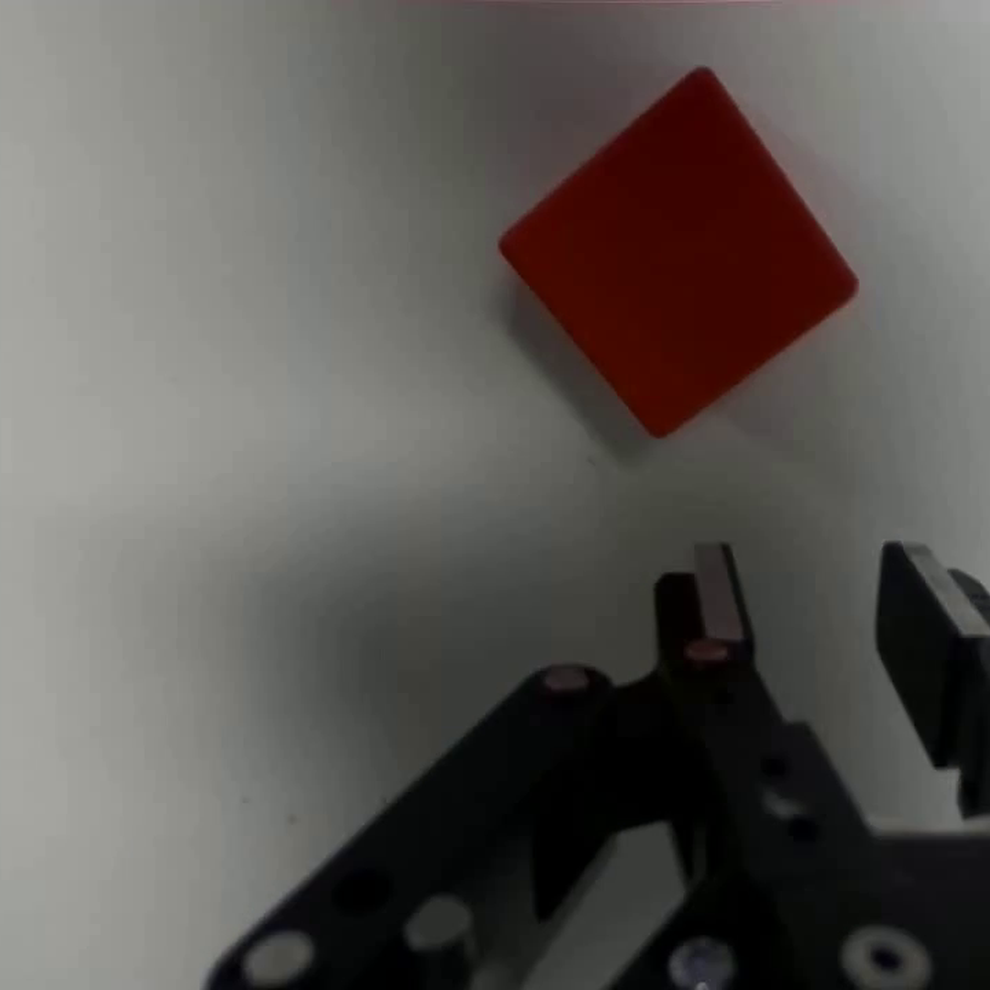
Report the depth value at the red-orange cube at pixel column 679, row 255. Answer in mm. 174 mm
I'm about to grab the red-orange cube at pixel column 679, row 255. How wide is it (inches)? 2.0 in
